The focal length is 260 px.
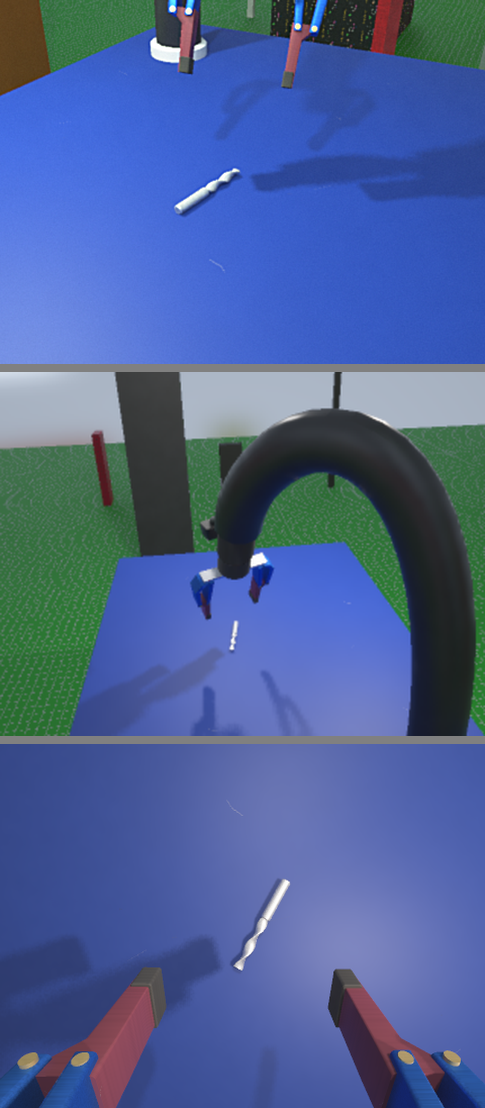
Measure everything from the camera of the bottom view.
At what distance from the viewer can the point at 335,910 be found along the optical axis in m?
0.245

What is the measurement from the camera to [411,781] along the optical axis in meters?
0.251

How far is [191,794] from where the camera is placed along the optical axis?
0.240 m

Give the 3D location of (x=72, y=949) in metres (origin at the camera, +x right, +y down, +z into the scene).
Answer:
(-0.145, 0.021, 0.233)

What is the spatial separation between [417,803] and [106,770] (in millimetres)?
297

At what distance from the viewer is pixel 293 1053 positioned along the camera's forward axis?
24.1 cm

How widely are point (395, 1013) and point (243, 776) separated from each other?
0.890 feet

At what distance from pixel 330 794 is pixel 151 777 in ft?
0.547

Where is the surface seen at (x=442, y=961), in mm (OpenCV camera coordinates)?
(204, 37, 250)

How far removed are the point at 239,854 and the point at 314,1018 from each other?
170 millimetres

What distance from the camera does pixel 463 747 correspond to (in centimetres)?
25.4

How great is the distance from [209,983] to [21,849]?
194mm

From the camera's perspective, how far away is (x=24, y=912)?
232 mm

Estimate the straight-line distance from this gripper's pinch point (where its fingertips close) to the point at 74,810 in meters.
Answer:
0.222

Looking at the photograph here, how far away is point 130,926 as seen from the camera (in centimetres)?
23.6

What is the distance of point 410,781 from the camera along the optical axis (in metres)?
0.251

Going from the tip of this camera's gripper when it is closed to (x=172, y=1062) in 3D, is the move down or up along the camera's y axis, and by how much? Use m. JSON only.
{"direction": "down", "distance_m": 0.090}

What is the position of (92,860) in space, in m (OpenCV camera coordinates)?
(-0.129, -0.056, 0.235)

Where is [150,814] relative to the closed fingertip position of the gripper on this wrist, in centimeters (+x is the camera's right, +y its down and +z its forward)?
(-8.4, -13.2, 10.3)

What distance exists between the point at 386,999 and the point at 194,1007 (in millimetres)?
186

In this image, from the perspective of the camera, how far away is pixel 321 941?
9.61 inches
